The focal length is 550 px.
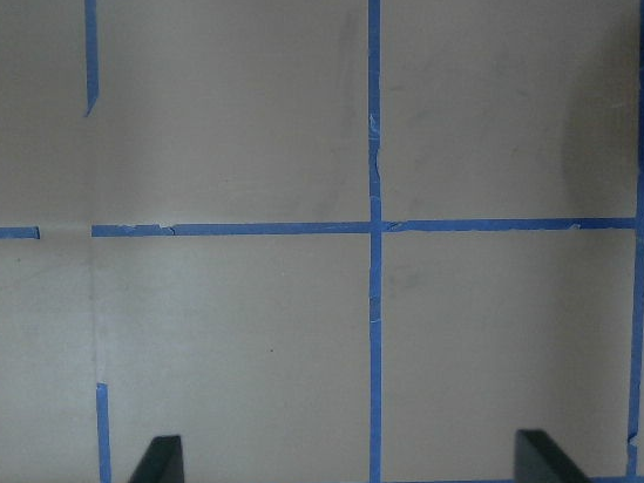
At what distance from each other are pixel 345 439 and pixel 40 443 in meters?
0.275

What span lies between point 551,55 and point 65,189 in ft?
1.430

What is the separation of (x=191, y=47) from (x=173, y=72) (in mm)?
26

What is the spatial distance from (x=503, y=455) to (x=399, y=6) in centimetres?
40.8

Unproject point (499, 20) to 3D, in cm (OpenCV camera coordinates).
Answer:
(15.1, -18.9, 47.3)

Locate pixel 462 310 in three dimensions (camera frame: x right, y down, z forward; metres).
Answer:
(0.125, 0.061, 0.488)

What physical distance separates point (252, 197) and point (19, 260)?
0.212 metres

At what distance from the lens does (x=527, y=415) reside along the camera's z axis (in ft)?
1.630

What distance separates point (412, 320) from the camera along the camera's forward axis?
0.487 m

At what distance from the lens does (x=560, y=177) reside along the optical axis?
0.484 meters

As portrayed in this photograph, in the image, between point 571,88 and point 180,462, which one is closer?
point 180,462

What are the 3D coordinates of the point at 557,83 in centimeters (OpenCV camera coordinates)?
(20.3, -13.6, 47.8)

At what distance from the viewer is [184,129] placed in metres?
0.468

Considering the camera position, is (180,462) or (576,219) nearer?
(180,462)

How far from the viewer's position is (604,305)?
0.493m

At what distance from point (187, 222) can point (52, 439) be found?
23.2cm

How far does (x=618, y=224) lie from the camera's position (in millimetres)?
489

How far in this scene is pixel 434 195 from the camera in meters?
0.480

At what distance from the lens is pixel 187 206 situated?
0.472 meters

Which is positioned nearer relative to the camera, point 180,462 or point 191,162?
point 180,462

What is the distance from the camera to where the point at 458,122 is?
477 mm
